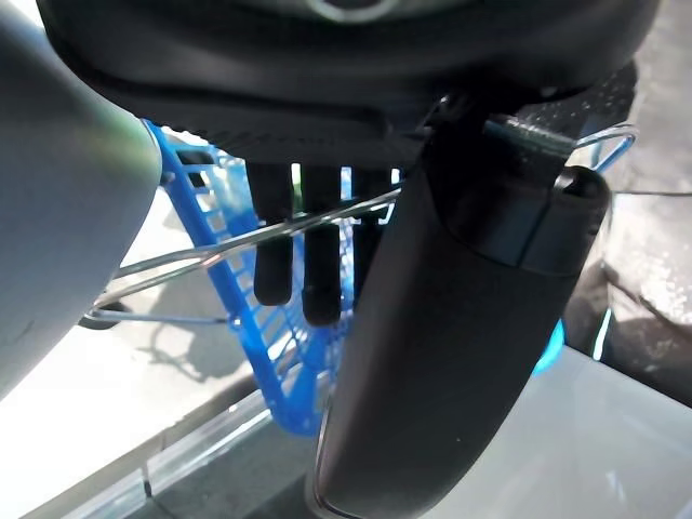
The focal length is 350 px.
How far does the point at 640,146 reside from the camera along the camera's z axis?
0.632m

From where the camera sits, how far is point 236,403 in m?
0.612

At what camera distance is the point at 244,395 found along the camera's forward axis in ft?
2.035

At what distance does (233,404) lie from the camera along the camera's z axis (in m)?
0.612

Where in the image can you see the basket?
[243, 291]
